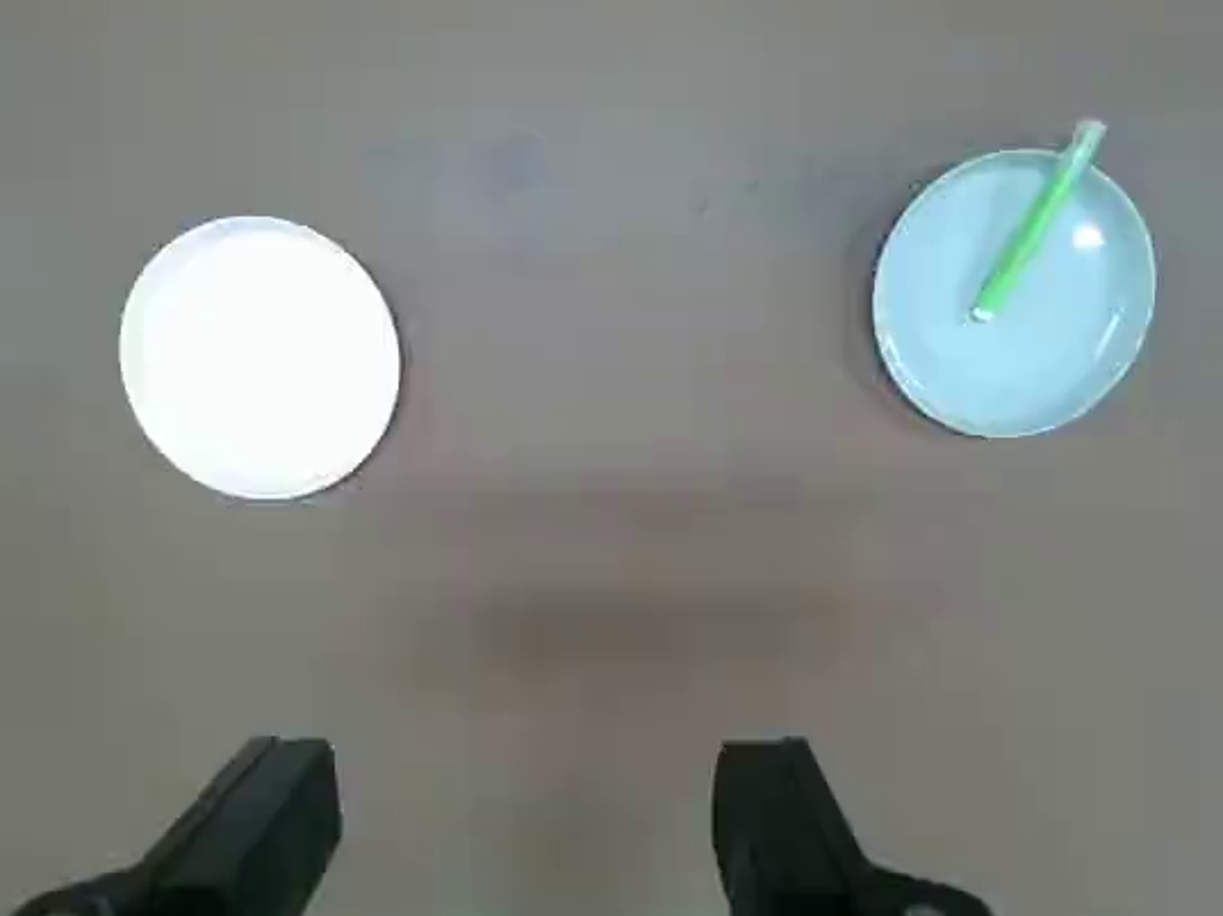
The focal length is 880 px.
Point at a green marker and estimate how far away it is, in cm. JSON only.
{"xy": [1037, 224], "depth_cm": 56.4}
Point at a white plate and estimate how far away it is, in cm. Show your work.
Location: (265, 356)
Endpoints: (259, 217), (259, 500)
Size in the image = 500 − 217 = 283 px
Real size ≈ 18.5 cm
Distance = focal length × real size / size in the image = 880 × 18.5 / 283 = 57.5 cm
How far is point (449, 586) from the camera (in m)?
0.620
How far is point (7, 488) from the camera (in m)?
0.606
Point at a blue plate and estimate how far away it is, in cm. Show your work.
Location: (1014, 361)
Endpoints: (875, 339), (1152, 248)
Size in the image = √((1152 − 875)² + (339 − 248)²) = 292 px
Real size ≈ 18.9 cm
Distance = focal length × real size / size in the image = 880 × 18.9 / 292 = 57.0 cm
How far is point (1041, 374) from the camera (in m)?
0.592
